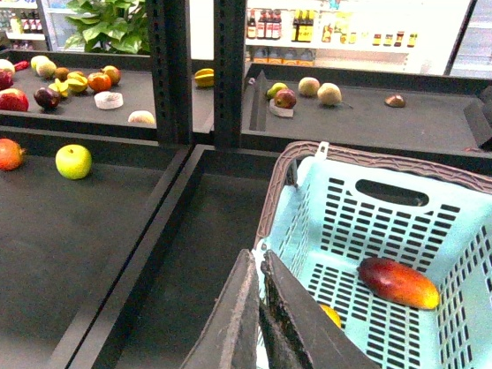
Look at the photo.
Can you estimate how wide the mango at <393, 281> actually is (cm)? 6.0 cm
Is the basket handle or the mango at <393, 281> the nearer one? the basket handle
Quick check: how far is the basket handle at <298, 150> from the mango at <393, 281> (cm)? 30.0 cm
